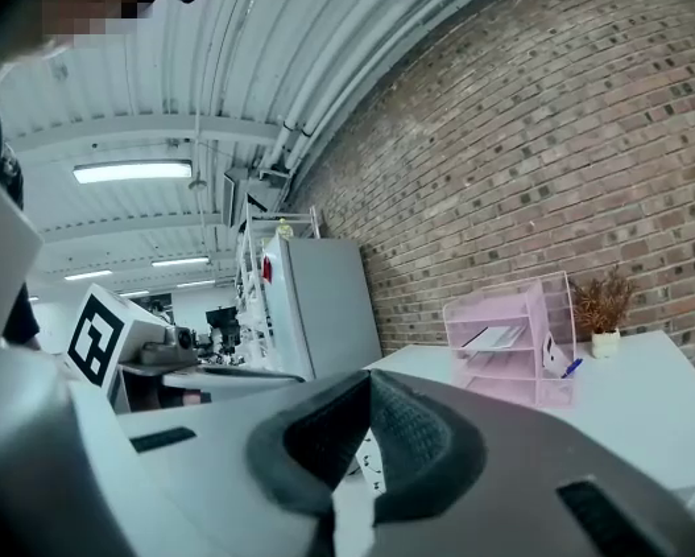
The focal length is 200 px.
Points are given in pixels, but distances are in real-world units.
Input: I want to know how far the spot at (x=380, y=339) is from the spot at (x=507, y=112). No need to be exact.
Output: Around 1452 millimeters
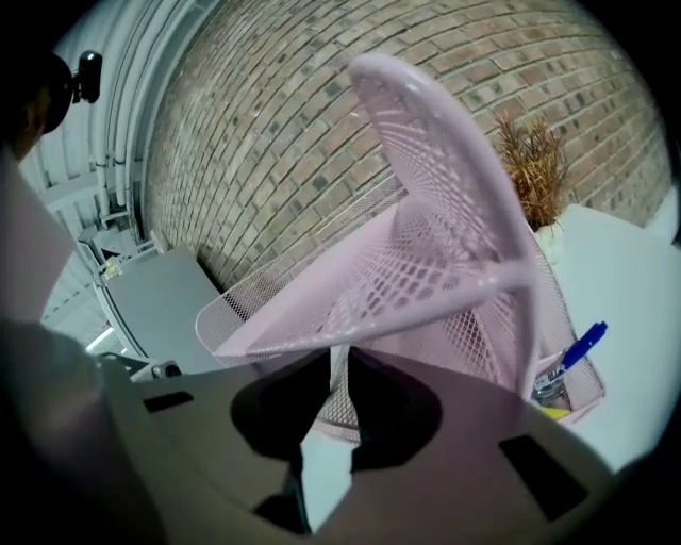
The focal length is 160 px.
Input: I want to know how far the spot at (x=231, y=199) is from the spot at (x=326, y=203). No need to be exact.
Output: Around 408 millimeters
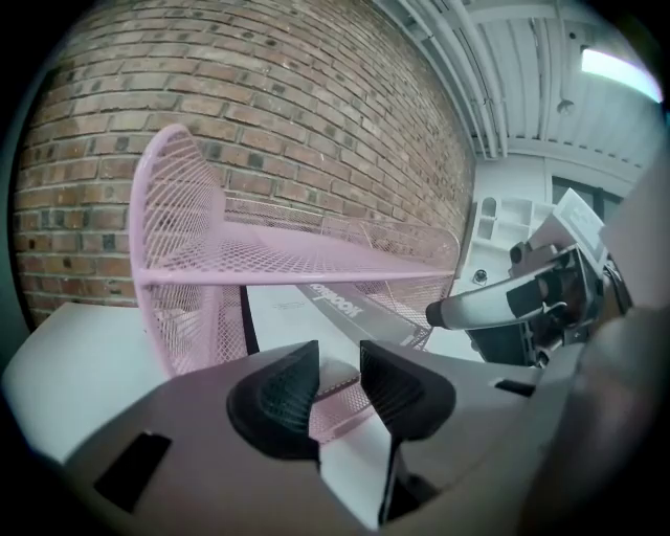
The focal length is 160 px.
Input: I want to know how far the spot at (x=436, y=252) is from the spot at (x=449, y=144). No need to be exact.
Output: Around 1501 millimeters
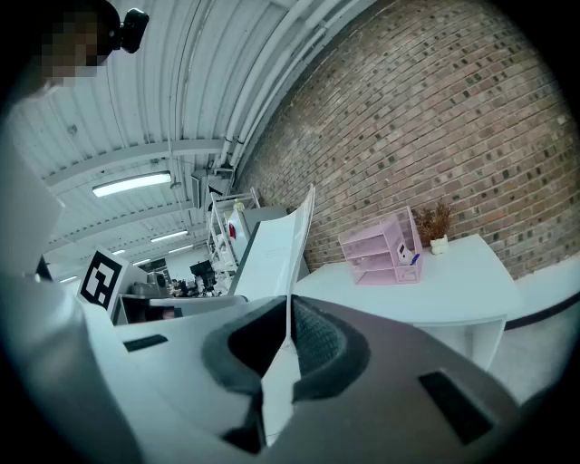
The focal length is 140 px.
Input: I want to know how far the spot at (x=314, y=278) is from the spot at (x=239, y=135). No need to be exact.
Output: Around 1776 millimeters
